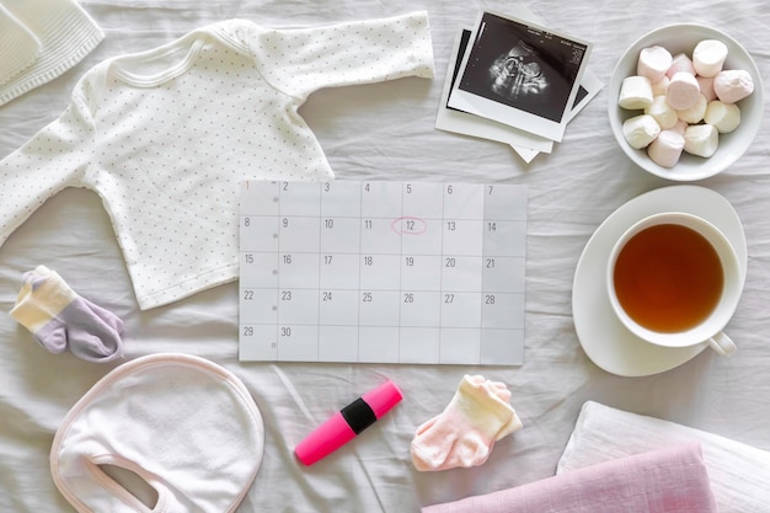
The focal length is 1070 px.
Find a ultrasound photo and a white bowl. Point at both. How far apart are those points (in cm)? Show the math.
Ultrasound photo: at (520, 71), depth ≈ 87.1 cm
White bowl: at (726, 140), depth ≈ 84.2 cm
Difference across the image ≈ 16.9 cm
Depth difference = 87.1 − 84.2 = 2.9 cm
Total distance = √(difference across the image² + depth difference²) = √(16.9² + 2.9²) = 17.1 cm
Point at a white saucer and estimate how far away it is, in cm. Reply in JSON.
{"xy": [594, 282], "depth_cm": 85.5}
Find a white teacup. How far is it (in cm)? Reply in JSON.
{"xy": [675, 282], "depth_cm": 83.1}
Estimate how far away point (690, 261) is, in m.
0.83
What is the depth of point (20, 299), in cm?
85.3
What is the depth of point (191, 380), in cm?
86.4
